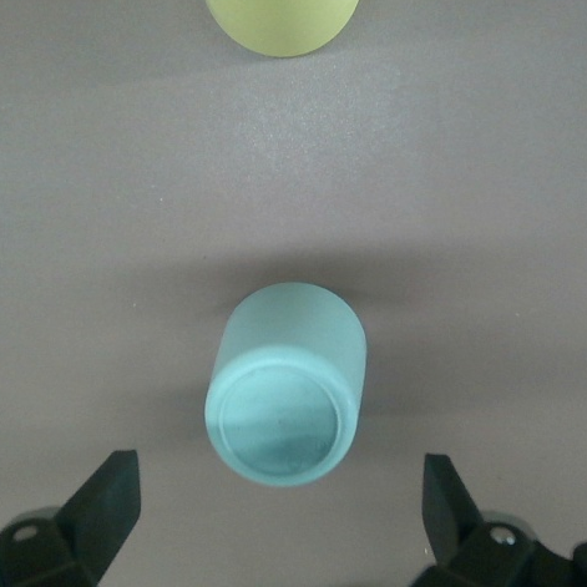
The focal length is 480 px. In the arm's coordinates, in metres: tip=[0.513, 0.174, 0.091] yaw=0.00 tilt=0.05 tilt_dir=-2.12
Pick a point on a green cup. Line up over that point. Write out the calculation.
Green cup: pixel (281, 23)
Going straight down, the gripper lands at: (289, 447)
Offset right in the picture: about -0.003 m
Offset up in the picture: about 0.162 m
Picture right, in the arm's axes = (cos(yaw), sin(yaw)) = (cos(0.00), sin(0.00)) = (1.000, 0.000)
Picture up, in the arm's axes = (-sin(yaw), cos(yaw)) = (0.000, 1.000)
Move = offset right * picture right + offset up * picture up = -0.003 * (1.000, 0.000) + 0.162 * (0.000, 1.000) = (-0.003, 0.162) m
Goal = tip + move = (0.513, 0.174) + (-0.003, 0.162) = (0.510, 0.336) m
Distance to move = sqrt((-0.003)^2 + 0.162^2) = 0.162 m
Lined up before the move (within 0.02 m)? 0.162 >= 0.02, so no
